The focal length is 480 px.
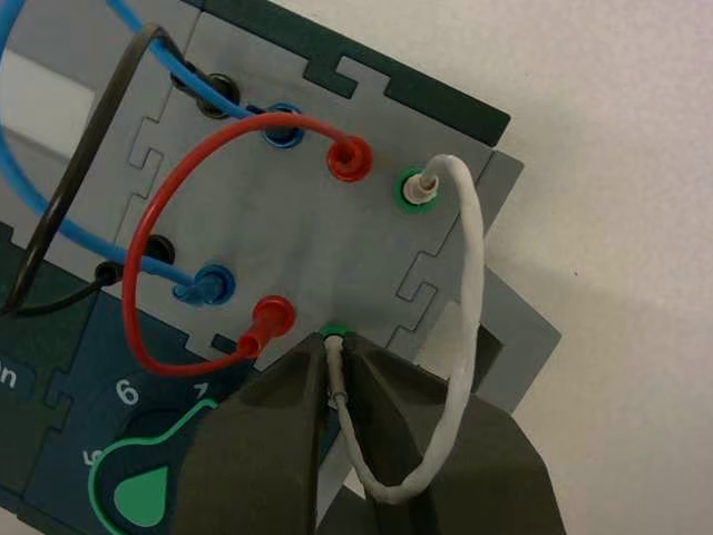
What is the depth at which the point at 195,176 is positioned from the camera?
14.8 centimetres

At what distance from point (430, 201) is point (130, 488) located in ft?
0.443

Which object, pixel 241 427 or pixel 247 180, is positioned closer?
pixel 241 427

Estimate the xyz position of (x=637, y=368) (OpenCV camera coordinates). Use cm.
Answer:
(13.6, 5.0, 24.7)

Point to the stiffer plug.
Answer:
(335, 361)

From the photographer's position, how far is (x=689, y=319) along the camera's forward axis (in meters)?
0.241

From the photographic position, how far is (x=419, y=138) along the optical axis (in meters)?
0.145

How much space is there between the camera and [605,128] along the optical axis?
225 millimetres

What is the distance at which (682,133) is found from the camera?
0.224 metres

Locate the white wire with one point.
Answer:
(472, 256)

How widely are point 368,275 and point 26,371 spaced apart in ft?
0.440

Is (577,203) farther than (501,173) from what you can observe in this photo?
Yes

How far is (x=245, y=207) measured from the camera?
0.492 ft

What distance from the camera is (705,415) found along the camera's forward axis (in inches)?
9.82

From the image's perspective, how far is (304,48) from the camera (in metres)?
0.141

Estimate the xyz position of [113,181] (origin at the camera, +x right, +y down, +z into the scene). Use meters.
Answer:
(-0.081, -0.029, 0.150)

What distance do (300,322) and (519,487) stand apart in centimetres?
9.5

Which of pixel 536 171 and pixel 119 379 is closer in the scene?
pixel 119 379
